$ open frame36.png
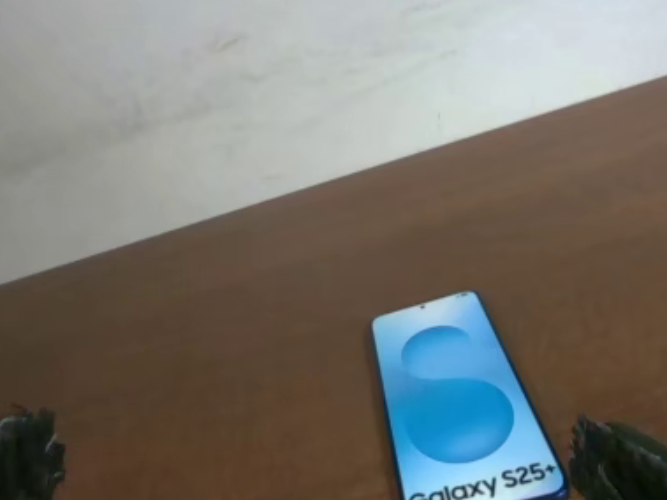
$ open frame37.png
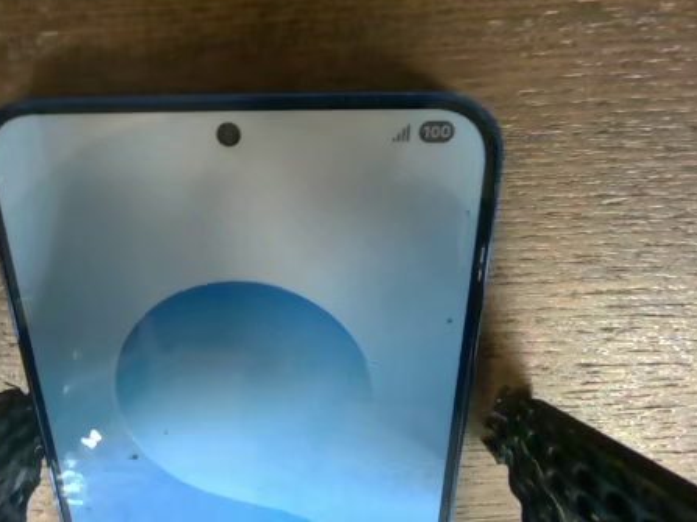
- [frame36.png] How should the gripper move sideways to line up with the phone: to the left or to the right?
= right
